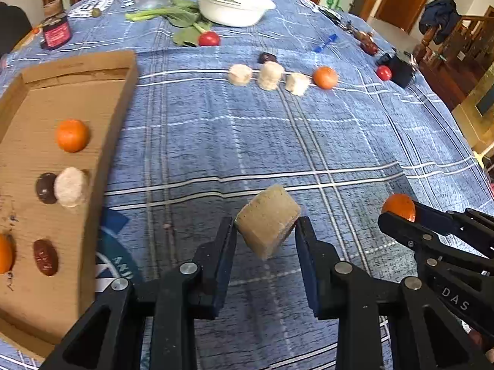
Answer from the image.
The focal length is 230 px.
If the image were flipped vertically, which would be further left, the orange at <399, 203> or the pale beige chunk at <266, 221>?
The pale beige chunk
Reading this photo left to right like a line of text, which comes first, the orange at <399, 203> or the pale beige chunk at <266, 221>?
The pale beige chunk
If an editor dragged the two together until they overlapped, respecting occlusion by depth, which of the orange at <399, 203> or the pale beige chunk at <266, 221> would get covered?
The orange
